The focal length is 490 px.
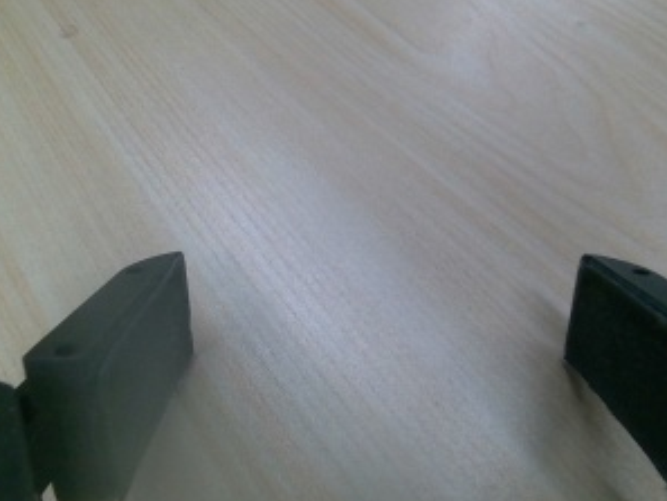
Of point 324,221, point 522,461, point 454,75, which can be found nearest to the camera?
point 522,461

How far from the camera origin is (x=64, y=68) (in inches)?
5.76

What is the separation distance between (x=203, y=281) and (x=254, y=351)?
0.068 ft

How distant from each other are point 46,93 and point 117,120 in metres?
0.026

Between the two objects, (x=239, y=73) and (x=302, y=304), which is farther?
(x=239, y=73)

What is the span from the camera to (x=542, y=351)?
0.336 feet

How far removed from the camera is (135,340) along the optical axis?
69 mm

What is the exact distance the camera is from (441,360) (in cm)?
10.2

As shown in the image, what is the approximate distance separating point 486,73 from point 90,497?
0.459ft

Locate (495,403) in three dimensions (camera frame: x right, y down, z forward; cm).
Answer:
(3.2, 3.1, 9.8)

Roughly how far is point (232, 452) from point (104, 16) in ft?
0.470

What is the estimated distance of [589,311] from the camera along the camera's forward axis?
0.082 meters

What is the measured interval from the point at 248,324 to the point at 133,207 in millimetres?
44

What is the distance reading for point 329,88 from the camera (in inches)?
5.56

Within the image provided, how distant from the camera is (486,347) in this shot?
0.339ft

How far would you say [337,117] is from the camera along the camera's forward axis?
0.135 metres

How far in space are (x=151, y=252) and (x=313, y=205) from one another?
0.040m

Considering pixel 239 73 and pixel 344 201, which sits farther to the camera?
pixel 239 73

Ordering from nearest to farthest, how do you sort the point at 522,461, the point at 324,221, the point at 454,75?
the point at 522,461, the point at 324,221, the point at 454,75

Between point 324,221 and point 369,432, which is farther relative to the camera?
point 324,221

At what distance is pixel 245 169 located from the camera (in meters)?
0.127

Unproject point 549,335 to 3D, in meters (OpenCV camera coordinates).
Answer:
(0.046, 0.018, 0.104)

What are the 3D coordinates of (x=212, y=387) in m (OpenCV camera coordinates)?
(-0.025, 0.028, 0.099)
